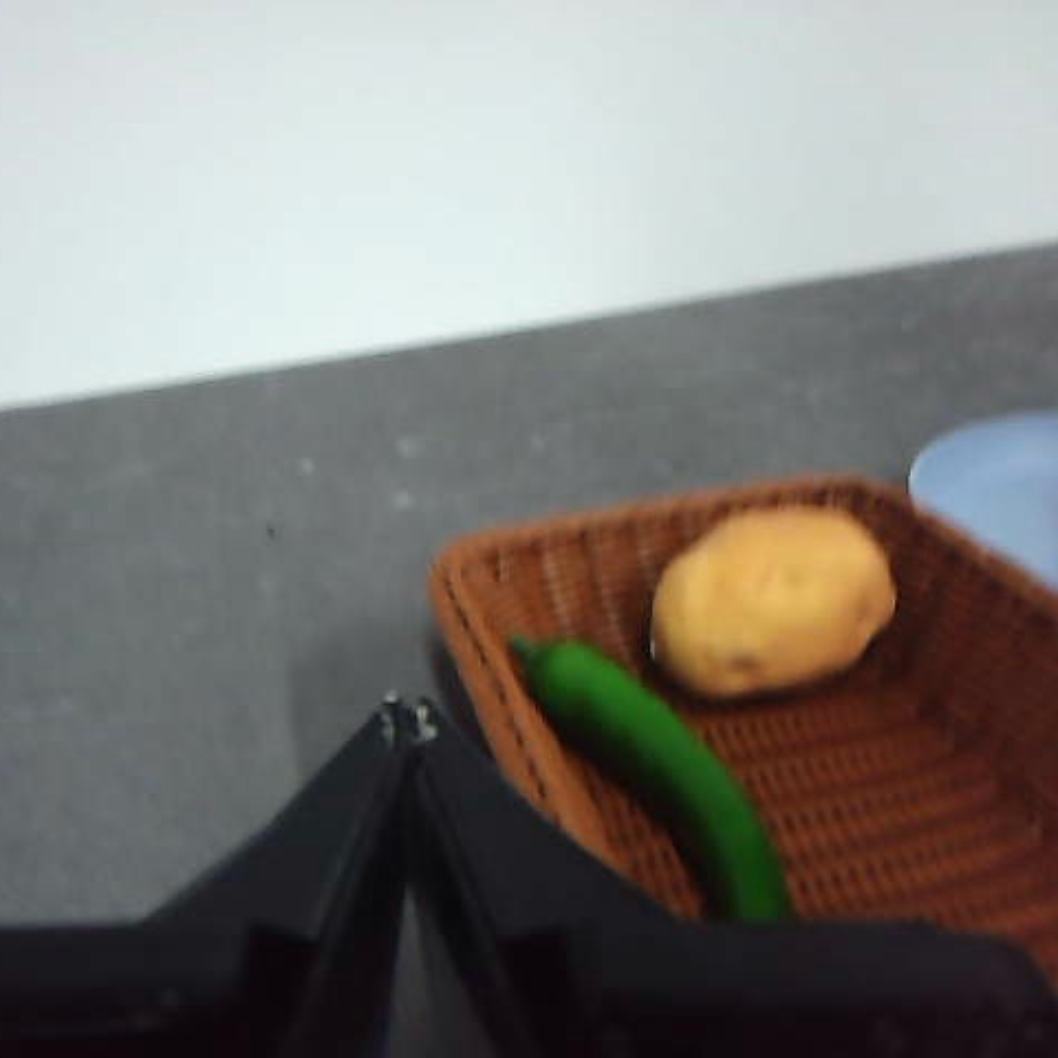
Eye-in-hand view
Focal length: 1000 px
How far should the jaws open to grab the potato at [770, 602]?
86 millimeters
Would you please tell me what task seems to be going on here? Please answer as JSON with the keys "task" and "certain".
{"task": "The closed gripper is near a basket of vegetables, possibly putting one in or getting ready to take one out", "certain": false}
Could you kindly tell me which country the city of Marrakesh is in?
Marrakesh is in Morocco.
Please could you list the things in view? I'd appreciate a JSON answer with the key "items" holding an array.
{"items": ["black gripper", "brown woven basket", "potato", "long green pepper", "blue dish", "grey surface", "white background"]}
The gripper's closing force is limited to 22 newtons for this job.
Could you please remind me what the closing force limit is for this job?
The closing force is limited to 22 newtons.
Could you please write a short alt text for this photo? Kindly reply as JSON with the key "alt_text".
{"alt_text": "A black gripper beside a brown woven basket holding a potato and a long green pepper on a grey surface, with part of a blue dish at the right."}
